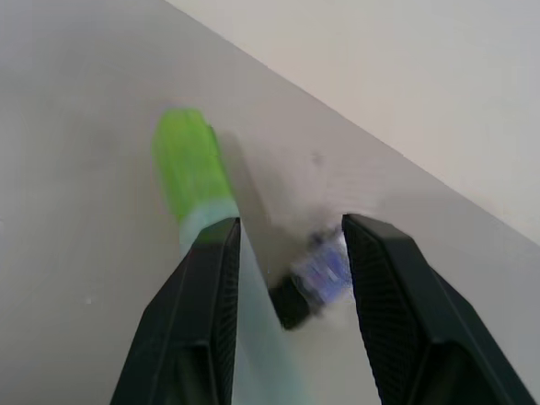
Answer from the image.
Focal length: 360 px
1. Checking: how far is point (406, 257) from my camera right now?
7.1 cm
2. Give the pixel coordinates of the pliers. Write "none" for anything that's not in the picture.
none
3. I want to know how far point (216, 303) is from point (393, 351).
3.4 cm
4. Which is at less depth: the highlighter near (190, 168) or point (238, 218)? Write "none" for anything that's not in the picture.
point (238, 218)
